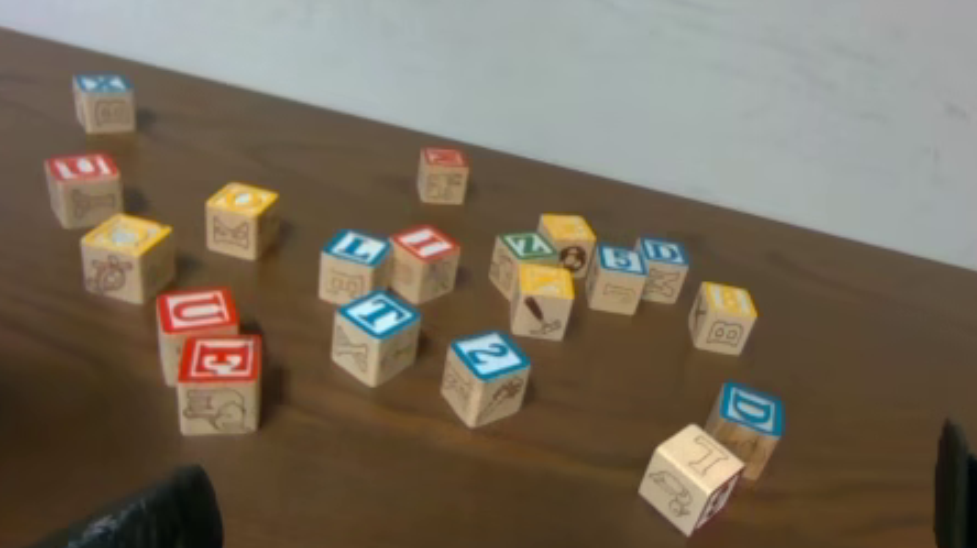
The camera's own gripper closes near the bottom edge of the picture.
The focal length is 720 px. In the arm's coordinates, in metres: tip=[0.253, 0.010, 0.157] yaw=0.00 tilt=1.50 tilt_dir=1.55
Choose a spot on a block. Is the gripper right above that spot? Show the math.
Block: pixel (694, 469)
Where the gripper would land: below the picture
Gap right in the picture ≈ 0.081 m
Gap up in the picture ≈ 0.161 m
Picture right, in the arm's axes = (cos(yaw), sin(yaw)) = (cos(0.00), sin(0.00)) = (1.000, 0.000)
Picture up, in the arm's axes = (-sin(yaw), cos(yaw)) = (0.000, 1.000)
Move = gap right * picture right + gap up * picture up = 0.081 * (1.000, 0.000) + 0.161 * (0.000, 1.000) = (0.081, 0.161) m
Target = tip + move = (0.253, 0.010) + (0.081, 0.161) = (0.334, 0.171) m
Distance to move = sqrt(0.081^2 + 0.161^2) = 0.180 m
Lined up (within 0.02 m)? 0.180 >= 0.02, so no
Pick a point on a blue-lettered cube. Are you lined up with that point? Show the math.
Blue-lettered cube: pixel (355, 258)
Where the gripper would land: below the picture
Gap right in the picture ≈ -0.093 m
Gap up in the picture ≈ 0.269 m
Picture right, in the arm's axes = (cos(yaw), sin(yaw)) = (cos(0.00), sin(0.00)) = (1.000, 0.000)
Picture up, in the arm's axes = (-sin(yaw), cos(yaw)) = (0.000, 1.000)
Move = gap right * picture right + gap up * picture up = -0.093 * (1.000, 0.000) + 0.269 * (0.000, 1.000) = (-0.093, 0.269) m
Target = tip + move = (0.253, 0.010) + (-0.093, 0.269) = (0.160, 0.279) m
Distance to move = sqrt((-0.093)^2 + 0.269^2) = 0.285 m
Lined up (within 0.02 m)? 0.285 >= 0.02, so no
